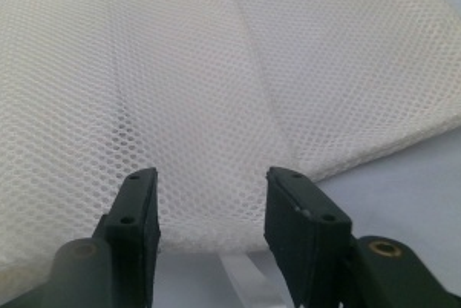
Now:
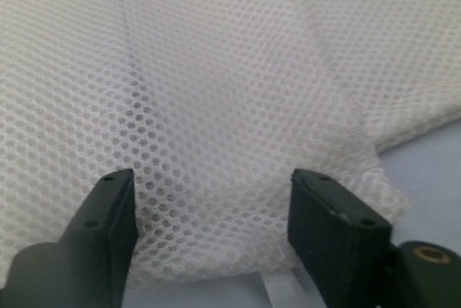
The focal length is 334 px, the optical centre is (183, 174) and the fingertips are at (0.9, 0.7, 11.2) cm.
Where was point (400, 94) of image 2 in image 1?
[328, 139]
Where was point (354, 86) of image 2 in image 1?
[295, 131]
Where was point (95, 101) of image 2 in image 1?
[86, 120]
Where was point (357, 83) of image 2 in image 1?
[297, 128]
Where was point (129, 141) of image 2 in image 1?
[116, 154]
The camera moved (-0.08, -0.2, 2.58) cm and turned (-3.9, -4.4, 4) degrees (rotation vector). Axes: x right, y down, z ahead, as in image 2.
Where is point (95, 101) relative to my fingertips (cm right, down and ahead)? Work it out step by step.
Match in image 1: (86, 120)
Lens distortion: small
Without the rotation = (86, 120) rotated by (3.9, 4.4, -4) degrees = (108, 104)
Shift in x = 108 − 95 = 13 px
Pixels from centre = 108 − 183 = -75 px
Depth = (focal length × move right − pixels from centre × move ahead) ÷ shift = (334 × (-0.08) − (-75) × 2.58) ÷ 13 = (-26.72 − (-193.5)) ÷ 13 = 166.78 ÷ 13 = 12.8 cm
Right of the camera = (x − centre x) × depth ÷ focal length = (95 − 183) × 12.8 ÷ 334 = -3.4 cm
Down from the camera = (y − centre y) × depth ÷ focal length = (101 − 174) × 12.8 ÷ 334 = -2.8 cm
Offset = (right, down, depth) − fingertips = (-3.4, -2.8, 12.8) − (0.9, 0.7, 11.2) = (-4.3, -3.5, 1.6) cm
Would closing now pinch that exact spot? no
